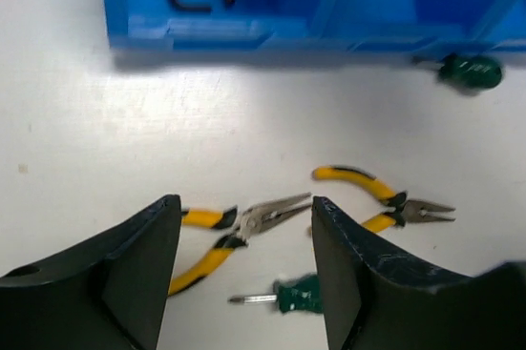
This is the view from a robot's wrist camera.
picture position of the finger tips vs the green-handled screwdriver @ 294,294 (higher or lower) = higher
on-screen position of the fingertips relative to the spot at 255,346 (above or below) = above
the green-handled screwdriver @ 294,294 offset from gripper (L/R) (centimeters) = 3.5 to the right
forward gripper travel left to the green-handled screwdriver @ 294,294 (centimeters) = 2.8
